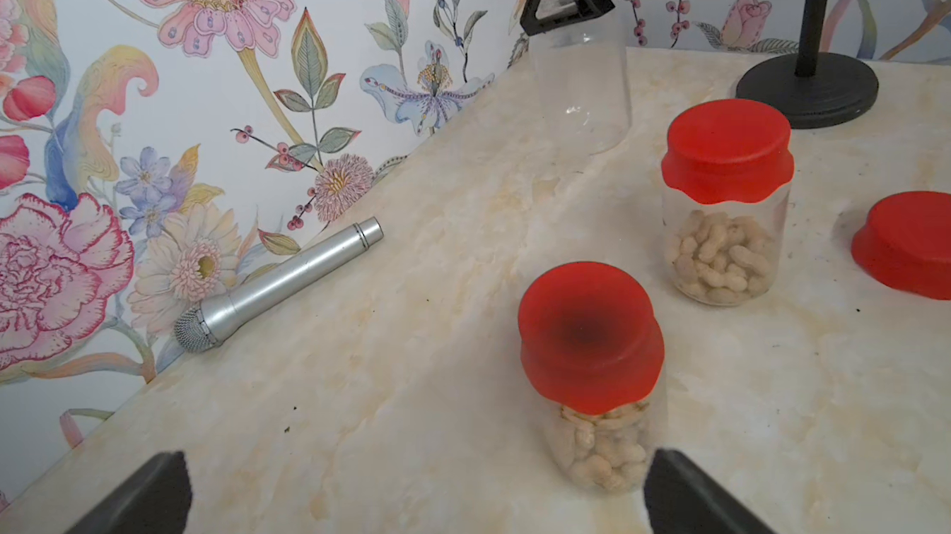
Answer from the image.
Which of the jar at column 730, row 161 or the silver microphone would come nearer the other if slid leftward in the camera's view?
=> The jar
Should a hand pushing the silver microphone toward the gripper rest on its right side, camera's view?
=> No
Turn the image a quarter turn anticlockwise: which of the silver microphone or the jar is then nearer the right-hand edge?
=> The silver microphone
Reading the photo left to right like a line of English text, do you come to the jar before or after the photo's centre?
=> After
